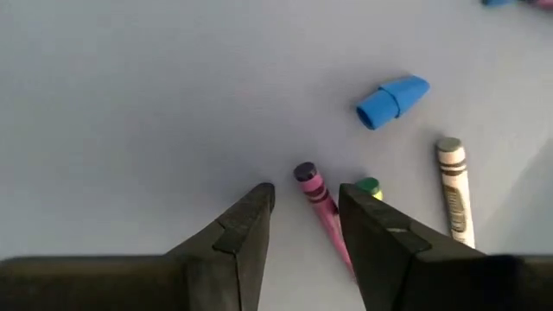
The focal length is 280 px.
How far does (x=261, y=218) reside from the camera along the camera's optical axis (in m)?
0.086

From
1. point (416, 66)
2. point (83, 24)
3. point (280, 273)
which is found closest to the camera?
point (83, 24)

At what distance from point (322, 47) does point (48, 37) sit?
7.2 centimetres

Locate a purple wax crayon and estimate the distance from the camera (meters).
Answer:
[324,212], 0.107 meters

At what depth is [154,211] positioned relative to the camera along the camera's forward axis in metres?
0.096

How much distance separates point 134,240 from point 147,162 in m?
0.031

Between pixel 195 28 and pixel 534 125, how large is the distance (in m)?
0.131

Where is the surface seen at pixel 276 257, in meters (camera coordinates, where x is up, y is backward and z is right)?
(-0.041, -0.114, 0.000)

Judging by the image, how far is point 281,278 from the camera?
0.120 meters

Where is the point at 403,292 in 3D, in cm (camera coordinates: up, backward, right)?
(-3.2, -6.4, 2.9)

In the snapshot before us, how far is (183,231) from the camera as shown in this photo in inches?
3.99

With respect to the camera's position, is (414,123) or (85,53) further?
(414,123)

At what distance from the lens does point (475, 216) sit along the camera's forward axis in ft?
0.417

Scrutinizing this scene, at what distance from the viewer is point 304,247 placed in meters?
0.115

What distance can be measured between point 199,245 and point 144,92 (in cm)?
4.6

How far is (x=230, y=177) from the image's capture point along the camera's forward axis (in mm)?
96

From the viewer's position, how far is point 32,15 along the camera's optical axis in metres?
0.068

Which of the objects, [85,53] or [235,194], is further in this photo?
[235,194]
